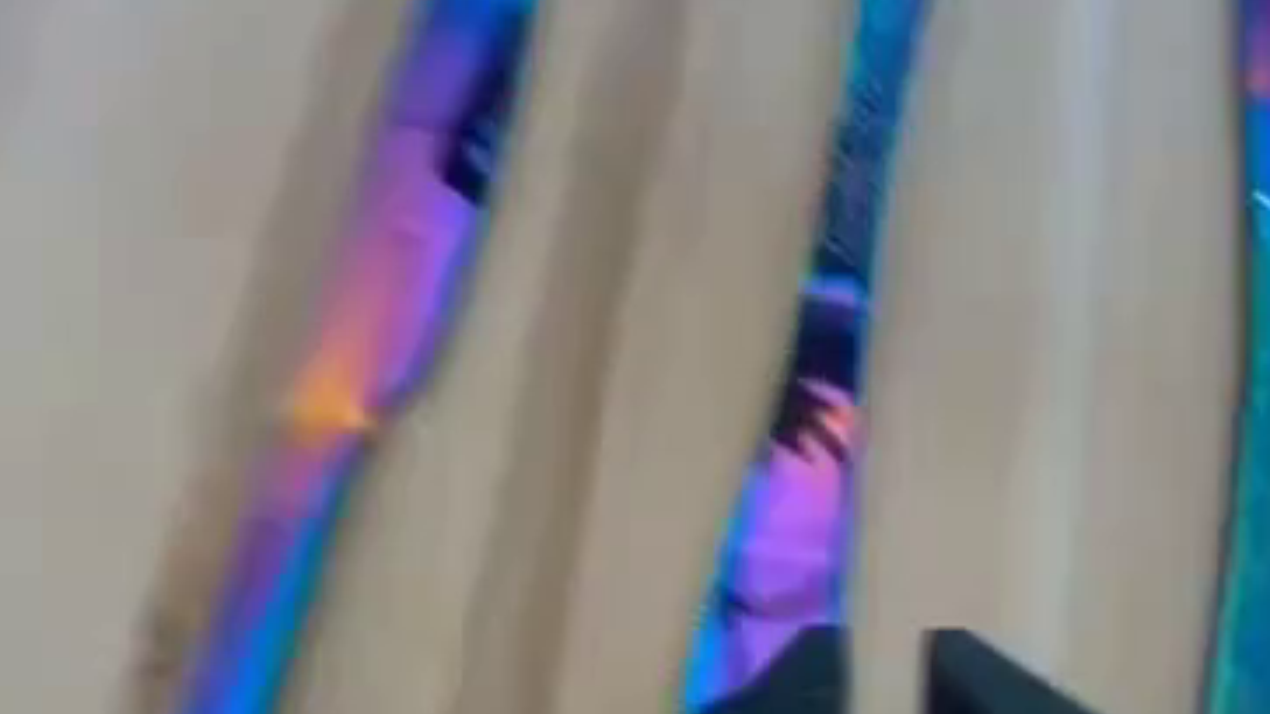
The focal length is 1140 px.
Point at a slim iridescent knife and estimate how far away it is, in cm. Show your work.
Position in the image: (446, 103)
Edge pixels: (307, 357), (409, 392)
Size in the image = √((409 - 307)² + (392 - 357)²) = 108 px
Real size ≈ 1.8 cm
Depth = focal length · real size / size in the image = 1140 · 1.8 / 108 = 19.0 cm
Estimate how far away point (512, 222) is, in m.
0.188
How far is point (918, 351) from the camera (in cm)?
18.6
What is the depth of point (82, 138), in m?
0.187
